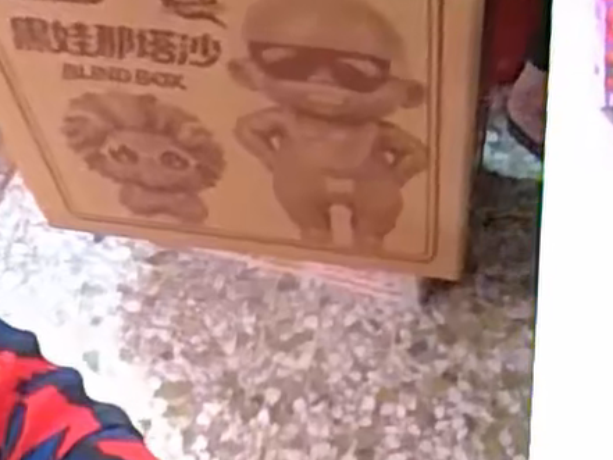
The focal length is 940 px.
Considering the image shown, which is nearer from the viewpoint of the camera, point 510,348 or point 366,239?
point 366,239

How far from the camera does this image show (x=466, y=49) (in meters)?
0.83

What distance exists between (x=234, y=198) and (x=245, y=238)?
6.8cm

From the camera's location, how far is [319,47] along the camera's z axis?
33.89 inches

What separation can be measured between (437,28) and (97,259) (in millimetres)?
709

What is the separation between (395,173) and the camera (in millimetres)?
989

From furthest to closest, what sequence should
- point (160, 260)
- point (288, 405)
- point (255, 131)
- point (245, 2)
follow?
point (160, 260)
point (288, 405)
point (255, 131)
point (245, 2)

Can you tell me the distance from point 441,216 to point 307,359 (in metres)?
0.30

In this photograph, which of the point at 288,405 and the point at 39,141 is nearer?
the point at 39,141

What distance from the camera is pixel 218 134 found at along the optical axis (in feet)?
3.28

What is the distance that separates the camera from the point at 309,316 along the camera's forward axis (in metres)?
1.27

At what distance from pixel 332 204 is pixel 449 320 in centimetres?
28.5

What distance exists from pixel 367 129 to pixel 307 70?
0.10m

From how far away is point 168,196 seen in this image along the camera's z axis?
1093 mm

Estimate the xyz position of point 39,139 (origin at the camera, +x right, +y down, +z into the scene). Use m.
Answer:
(-0.293, -0.099, 1.069)

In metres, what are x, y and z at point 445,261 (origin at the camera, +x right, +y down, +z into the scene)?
(0.160, 0.037, 1.072)

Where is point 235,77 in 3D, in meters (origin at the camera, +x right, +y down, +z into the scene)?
(-0.067, -0.147, 0.920)

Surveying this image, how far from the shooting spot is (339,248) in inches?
43.28

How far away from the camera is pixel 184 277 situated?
1.32m

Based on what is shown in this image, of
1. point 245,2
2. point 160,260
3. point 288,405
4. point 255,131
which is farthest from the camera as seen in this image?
point 160,260

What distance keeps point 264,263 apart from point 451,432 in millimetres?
346

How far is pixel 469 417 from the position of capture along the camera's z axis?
1.15 metres

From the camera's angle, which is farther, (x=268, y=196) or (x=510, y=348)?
(x=510, y=348)
